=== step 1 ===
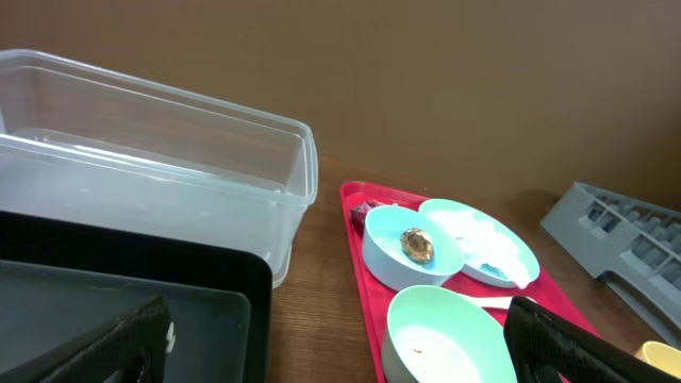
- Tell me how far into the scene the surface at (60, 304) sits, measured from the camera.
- 0.246m
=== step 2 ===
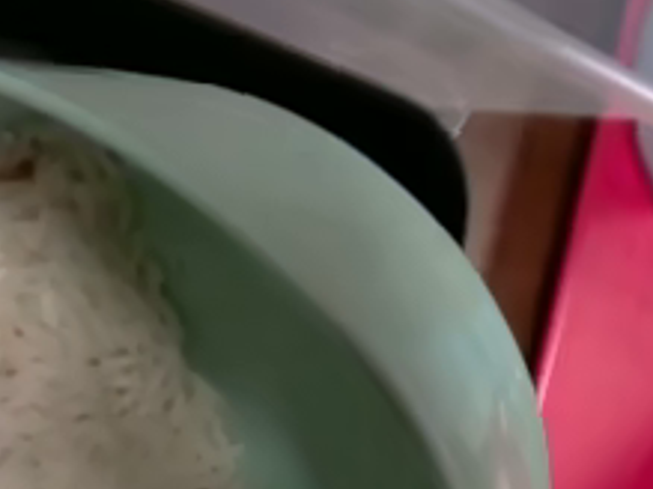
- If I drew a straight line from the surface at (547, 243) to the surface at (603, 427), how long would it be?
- 0.073m
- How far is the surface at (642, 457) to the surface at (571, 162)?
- 0.117m
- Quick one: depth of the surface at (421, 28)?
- 0.180m
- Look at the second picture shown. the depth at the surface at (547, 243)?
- 0.314m
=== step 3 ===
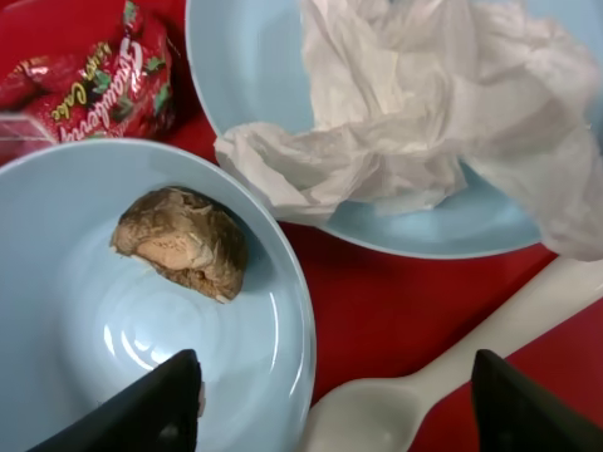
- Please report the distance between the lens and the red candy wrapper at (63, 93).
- 0.167m
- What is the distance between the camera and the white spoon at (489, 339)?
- 0.143m
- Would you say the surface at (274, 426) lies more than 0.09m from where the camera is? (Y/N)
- Y
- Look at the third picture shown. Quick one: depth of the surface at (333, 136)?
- 0.118m
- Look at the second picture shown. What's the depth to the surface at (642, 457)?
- 0.345m
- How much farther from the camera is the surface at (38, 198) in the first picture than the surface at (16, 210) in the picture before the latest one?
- 0.117m
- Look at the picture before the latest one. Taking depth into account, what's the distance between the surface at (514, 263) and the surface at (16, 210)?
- 0.192m
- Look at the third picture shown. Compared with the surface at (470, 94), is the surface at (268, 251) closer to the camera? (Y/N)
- N
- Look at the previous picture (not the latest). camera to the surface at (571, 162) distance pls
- 0.318m
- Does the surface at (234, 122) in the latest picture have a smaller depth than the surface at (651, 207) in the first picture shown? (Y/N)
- Y
